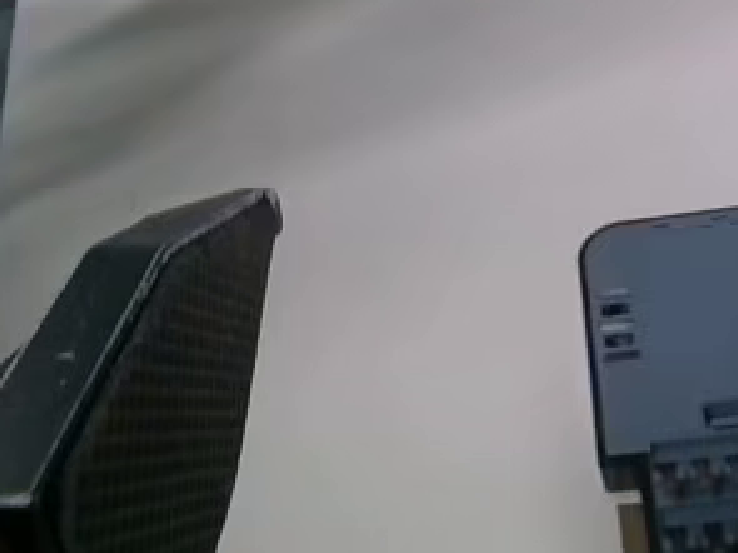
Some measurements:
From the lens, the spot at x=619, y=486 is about 25 cm away.
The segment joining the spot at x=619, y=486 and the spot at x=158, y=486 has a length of 19 cm.
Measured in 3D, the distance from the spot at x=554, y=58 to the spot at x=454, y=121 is 5 cm.
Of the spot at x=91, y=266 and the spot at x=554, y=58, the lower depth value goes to the spot at x=91, y=266.
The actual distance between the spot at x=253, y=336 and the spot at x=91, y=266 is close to 2 cm.
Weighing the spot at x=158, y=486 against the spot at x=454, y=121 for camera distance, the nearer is the spot at x=158, y=486.
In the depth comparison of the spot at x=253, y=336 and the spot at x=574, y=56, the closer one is the spot at x=253, y=336.
